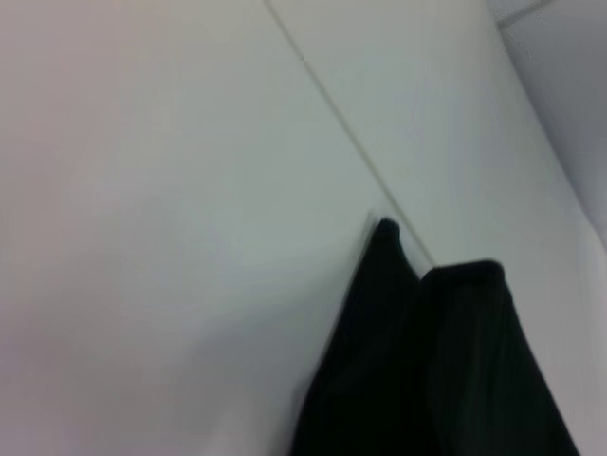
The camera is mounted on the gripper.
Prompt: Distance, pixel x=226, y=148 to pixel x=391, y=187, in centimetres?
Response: Straight line: 15 cm.

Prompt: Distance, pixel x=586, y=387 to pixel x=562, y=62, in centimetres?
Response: Straight line: 47 cm.

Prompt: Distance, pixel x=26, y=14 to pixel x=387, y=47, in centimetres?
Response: Straight line: 31 cm.

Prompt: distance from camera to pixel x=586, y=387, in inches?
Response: The depth is 23 in.

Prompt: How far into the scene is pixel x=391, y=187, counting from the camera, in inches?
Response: Roughly 14 in from the viewpoint.

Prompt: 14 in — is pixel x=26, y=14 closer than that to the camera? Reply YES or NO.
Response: YES

